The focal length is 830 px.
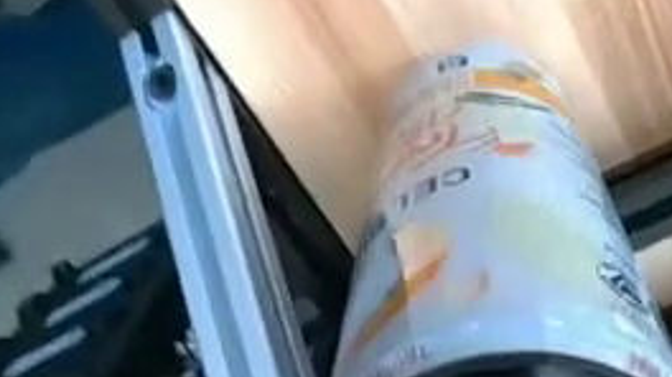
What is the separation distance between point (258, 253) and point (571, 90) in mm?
103

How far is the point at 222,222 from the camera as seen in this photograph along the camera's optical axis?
220mm

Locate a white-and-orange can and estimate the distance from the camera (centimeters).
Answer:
(490, 317), 10.8 centimeters

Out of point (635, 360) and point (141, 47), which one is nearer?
point (635, 360)

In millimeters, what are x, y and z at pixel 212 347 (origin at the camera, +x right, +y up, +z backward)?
(-30, -40, -209)

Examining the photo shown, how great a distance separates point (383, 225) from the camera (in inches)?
5.96

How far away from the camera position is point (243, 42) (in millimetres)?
252

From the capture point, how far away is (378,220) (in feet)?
0.518

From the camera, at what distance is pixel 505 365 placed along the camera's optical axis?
4.04 inches

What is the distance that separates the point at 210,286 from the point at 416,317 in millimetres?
112

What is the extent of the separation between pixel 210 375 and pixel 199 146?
0.063 m

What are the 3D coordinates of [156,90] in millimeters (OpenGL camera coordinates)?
(-50, 27, -251)

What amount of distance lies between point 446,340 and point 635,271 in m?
0.045

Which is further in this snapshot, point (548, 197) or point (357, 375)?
point (548, 197)

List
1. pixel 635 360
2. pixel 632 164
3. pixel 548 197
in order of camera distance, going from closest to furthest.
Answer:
pixel 635 360 → pixel 548 197 → pixel 632 164

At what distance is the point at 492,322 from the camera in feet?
0.350

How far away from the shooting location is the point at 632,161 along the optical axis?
24.8cm

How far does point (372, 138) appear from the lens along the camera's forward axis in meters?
0.259
